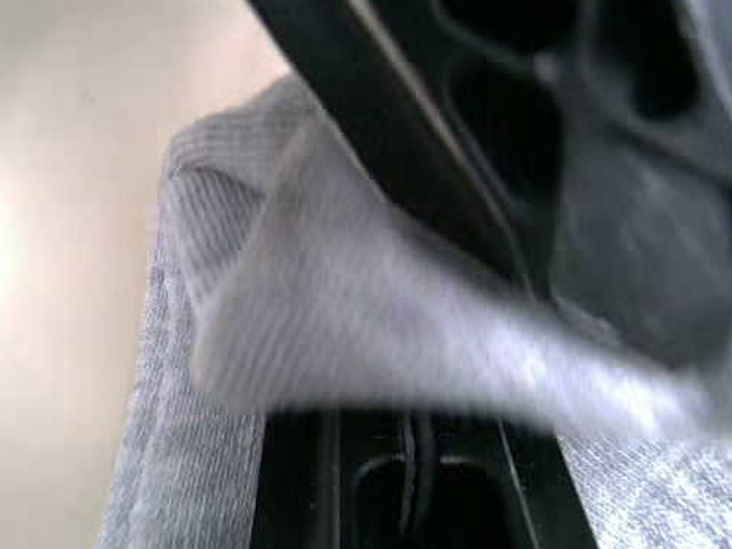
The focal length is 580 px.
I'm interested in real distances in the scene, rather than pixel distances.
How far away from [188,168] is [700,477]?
0.271 feet

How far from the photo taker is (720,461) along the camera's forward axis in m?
0.08

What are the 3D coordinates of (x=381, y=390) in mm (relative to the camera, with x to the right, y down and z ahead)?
(2, 12, 60)

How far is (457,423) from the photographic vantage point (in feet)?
0.20

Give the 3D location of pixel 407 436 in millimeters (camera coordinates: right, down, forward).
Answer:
(4, 17, 60)

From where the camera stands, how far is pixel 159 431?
7.8 centimetres

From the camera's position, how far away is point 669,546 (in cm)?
7.7

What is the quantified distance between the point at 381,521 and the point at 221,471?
2.5 centimetres

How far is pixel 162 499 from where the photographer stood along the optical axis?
0.243 ft

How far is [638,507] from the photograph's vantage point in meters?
0.08

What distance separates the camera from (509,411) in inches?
2.41

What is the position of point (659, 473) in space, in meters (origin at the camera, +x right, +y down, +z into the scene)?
(0.040, 0.027, 0.078)

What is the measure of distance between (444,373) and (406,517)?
0.01 m

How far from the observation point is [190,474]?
0.07 m

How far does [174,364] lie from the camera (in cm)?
8.0

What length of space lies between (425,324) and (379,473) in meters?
0.02
